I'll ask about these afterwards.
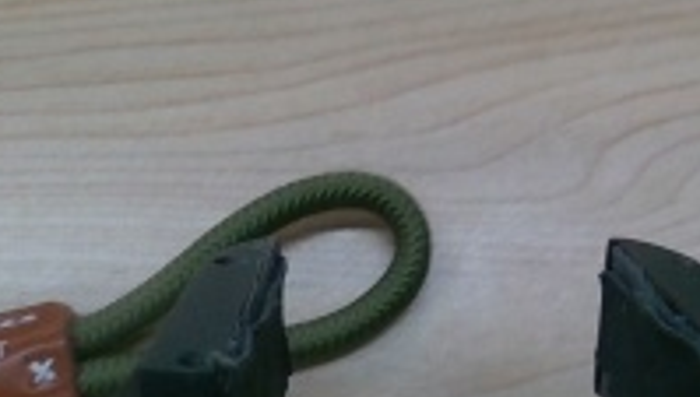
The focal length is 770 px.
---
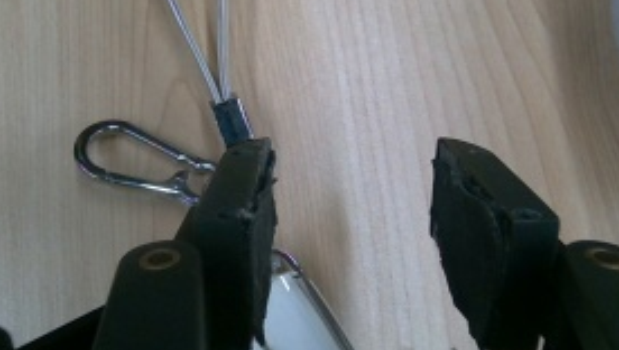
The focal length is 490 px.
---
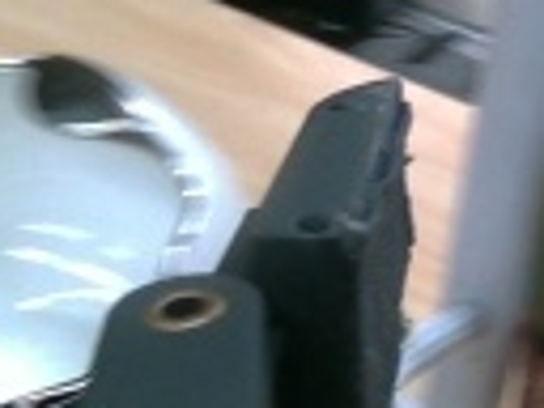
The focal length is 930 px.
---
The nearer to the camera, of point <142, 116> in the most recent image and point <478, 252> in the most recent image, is point <478, 252> in the most recent image.
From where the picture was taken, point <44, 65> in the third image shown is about 28.7 cm away.
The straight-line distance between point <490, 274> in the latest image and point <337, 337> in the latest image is 11.1 cm.
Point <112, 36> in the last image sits 52.4 cm from the camera.
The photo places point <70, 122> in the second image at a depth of 15.0 cm.
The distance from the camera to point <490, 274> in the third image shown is 18.2 cm.
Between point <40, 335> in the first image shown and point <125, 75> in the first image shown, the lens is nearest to point <40, 335> in the first image shown.
